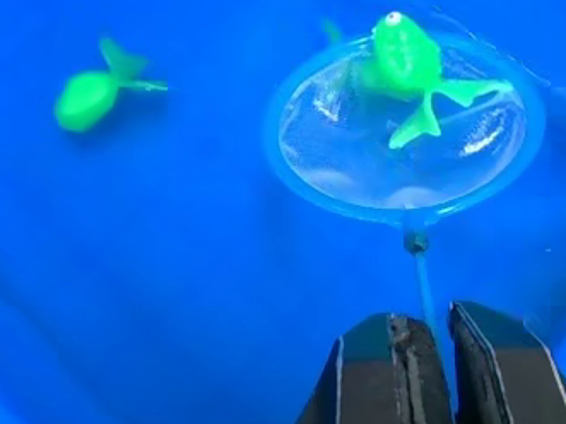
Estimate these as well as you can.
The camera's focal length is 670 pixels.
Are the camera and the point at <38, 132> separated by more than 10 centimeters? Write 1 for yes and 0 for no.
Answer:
1
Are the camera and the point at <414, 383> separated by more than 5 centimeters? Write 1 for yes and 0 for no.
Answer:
1
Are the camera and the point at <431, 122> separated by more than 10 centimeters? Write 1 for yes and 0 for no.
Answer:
1
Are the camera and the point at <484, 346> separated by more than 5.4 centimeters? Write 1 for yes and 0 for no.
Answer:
1
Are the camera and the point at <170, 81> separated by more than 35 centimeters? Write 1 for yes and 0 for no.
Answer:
0
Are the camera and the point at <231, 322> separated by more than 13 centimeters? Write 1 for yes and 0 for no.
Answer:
1
